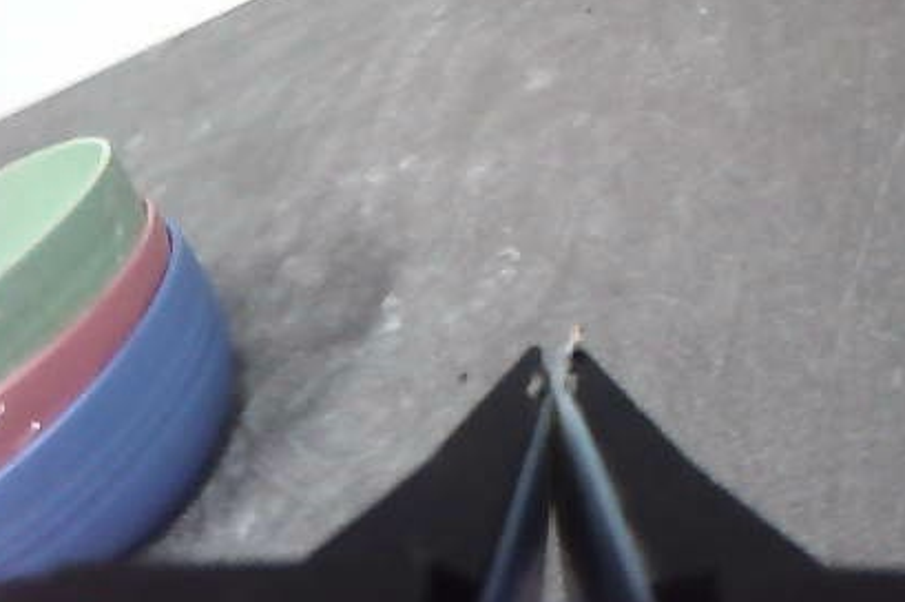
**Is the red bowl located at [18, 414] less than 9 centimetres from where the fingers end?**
no

